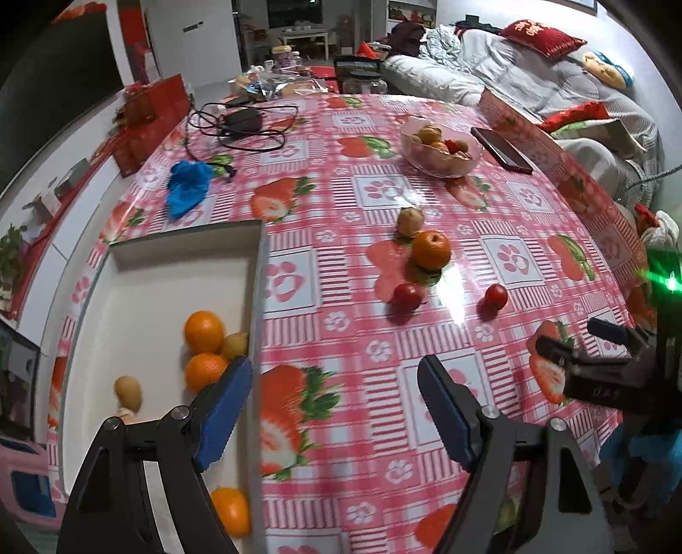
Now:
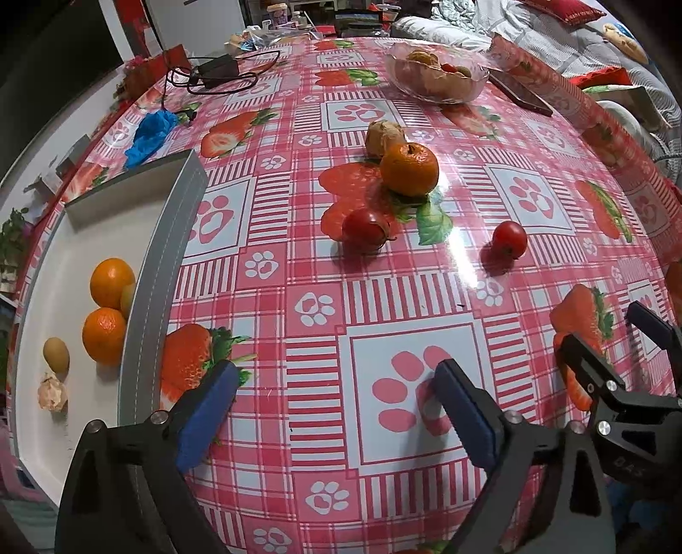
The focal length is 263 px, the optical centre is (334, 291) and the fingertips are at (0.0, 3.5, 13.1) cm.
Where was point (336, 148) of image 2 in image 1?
[372, 225]
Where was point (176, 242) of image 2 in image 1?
[260, 300]
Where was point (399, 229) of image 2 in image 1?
[426, 294]
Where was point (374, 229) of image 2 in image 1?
[414, 297]
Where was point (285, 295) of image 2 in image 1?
[358, 343]
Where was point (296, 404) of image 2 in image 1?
[374, 412]
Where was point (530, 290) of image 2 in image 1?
[512, 329]
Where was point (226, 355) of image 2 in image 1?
[320, 385]
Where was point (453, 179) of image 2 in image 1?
[458, 252]
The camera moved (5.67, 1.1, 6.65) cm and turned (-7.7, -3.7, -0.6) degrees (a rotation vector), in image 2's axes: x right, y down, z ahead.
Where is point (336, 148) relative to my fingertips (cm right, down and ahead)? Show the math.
Same point in image 1: (372, 225)
Lens distortion: noticeable, but triangulation still works here
Without the rotation = (372, 225) rotated by (7.7, 3.7, 0.6) degrees = (393, 185)
Disparity in x = 393 - 336 = 57 px
Pixels from centre = 393 - 334 = 59 px
Depth = (focal length × move right - pixels from centre × move ahead) / disparity = (263 × 5.67 - 59 × 6.65) / 57 = (1491.21 - 392.35) / 57 = 1098.86 / 57 = 19.3 cm
Right of the camera ≈ 0.2 cm
Down from the camera ≈ -11.8 cm
Offset = (right, down, depth) - fingertips = (0.2, -11.8, 19.3) - (0.0, 3.5, 13.1) = (0.2, -15.3, 6.2) cm
Between the fingers? no
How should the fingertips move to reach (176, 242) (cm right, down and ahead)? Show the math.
Same point in image 1: (260, 300)
Lens distortion: too large to triangulate
Depth by eye ≈ 14.4 cm
Right of the camera ≈ -10.1 cm
Down from the camera ≈ -3.1 cm
Offset = (right, down, depth) - fingertips = (-10.1, -3.1, 14.4) - (0.0, 3.5, 13.1) = (-10.1, -6.6, 1.3) cm
Between the fingers? no
